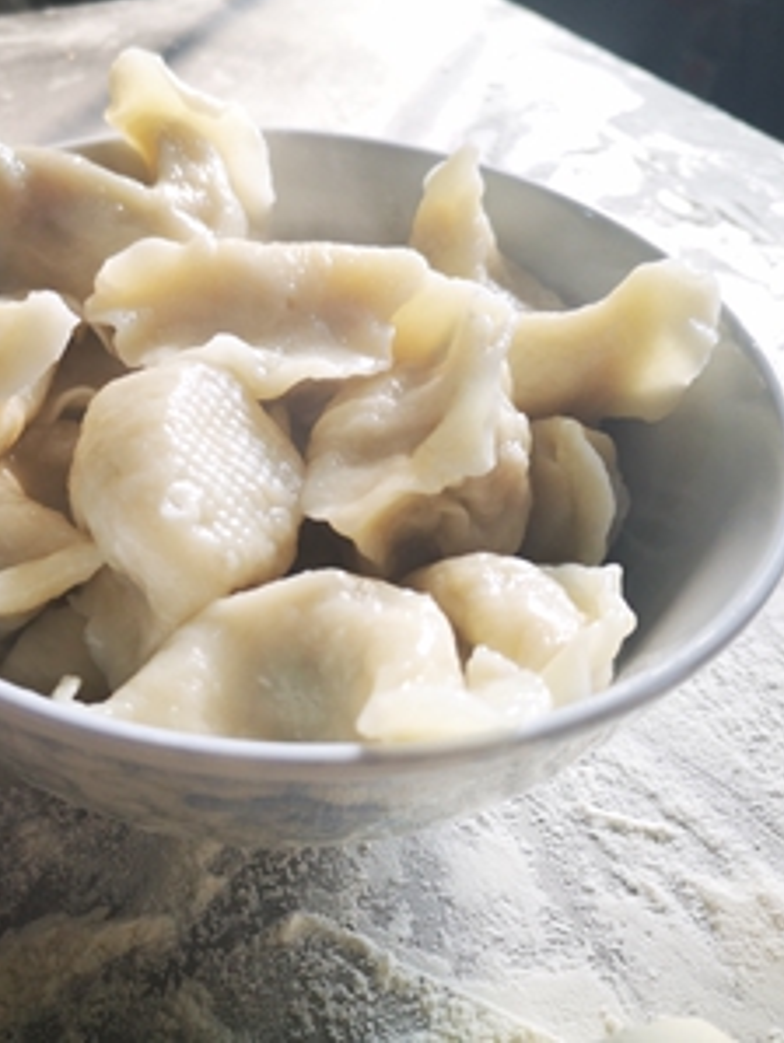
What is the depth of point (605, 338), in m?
0.182
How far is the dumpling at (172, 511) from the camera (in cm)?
17.2
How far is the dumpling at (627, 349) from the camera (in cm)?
19.6
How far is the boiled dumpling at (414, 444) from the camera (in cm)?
18.6
